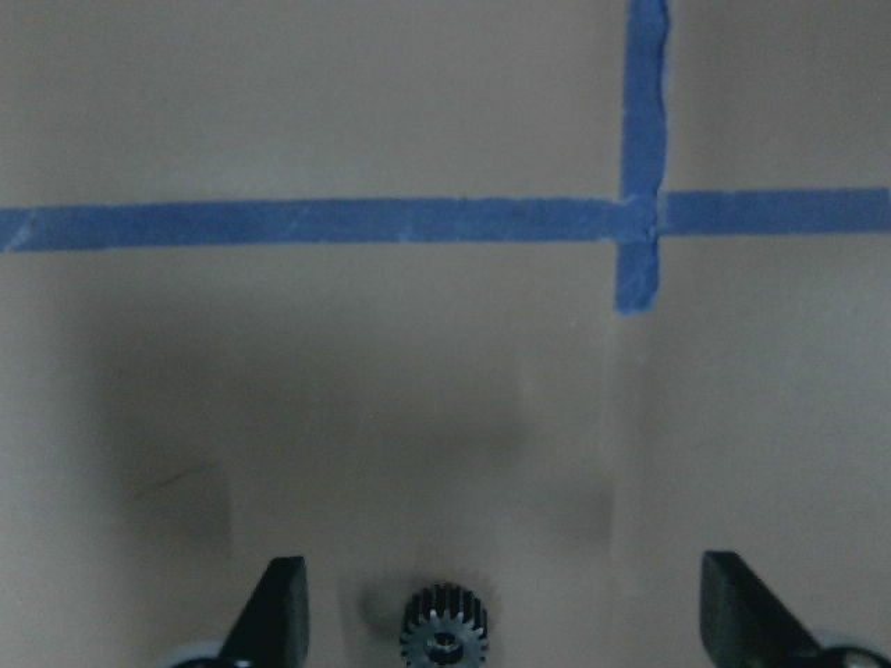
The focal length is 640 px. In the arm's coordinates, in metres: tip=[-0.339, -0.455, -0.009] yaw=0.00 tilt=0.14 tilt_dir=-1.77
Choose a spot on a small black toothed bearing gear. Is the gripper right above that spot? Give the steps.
Small black toothed bearing gear: at (443, 625)
Spot straight below the gripper: (499, 566)
Error right in the picture ≈ -0.014 m
Error up in the picture ≈ -0.017 m
Picture right, in the arm's axes = (cos(yaw), sin(yaw)) = (cos(0.00), sin(0.00)) = (1.000, 0.000)
Picture up, in the arm's axes = (-sin(yaw), cos(yaw)) = (0.000, 1.000)
Move = error right × picture right + error up × picture up = -0.014 × (1.000, 0.000) + (-0.017) × (0.000, 1.000) = (-0.014, -0.017) m
Target = tip + move = (-0.339, -0.455) + (-0.014, -0.017) = (-0.353, -0.472) m
Distance to move = √((-0.014)² + (-0.017)²) = 0.022 m
Lined up (within 0.02 m)? 0.022 ≥ 0.02, so no
